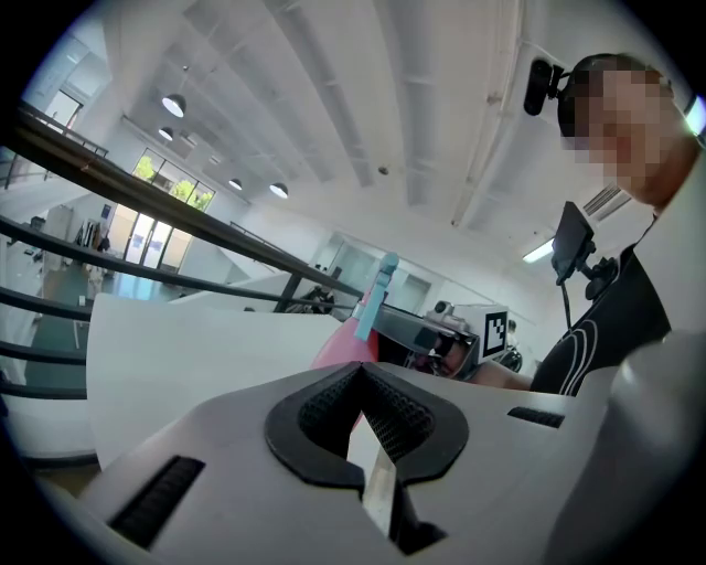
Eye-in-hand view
1. Which has the larger distance to the camera, the spot at column 325, row 275 or the spot at column 356, row 188?
A: the spot at column 325, row 275
B: the spot at column 356, row 188
B
2. I'd like to know the distance between the spot at column 322, row 228 and the spot at column 356, row 188.
A: 0.9 m
B: 0.5 m
C: 2.9 m
D: 1.6 m
D
3. The spot at column 279, row 134 to the spot at column 429, row 278, how far?
A: 11.8 m
B: 6.0 m
B
4. Which lies at a shorter distance from the camera: the spot at column 356, row 132 or the spot at column 241, row 168?
A: the spot at column 241, row 168
B: the spot at column 356, row 132
B
5. Need depth of the spot at column 322, row 228 from the camera.
A: 4.8 m
B: 17.4 m
C: 11.3 m
D: 7.4 m
A
6. Does the spot at column 279, row 134 or the spot at column 429, row 278 sit farther from the camera?
A: the spot at column 279, row 134
B: the spot at column 429, row 278
B
7. Length of the straight line joining the spot at column 356, row 132 and the spot at column 325, row 275?
A: 11.4 m
B: 20.7 m
C: 3.4 m
D: 6.3 m
C
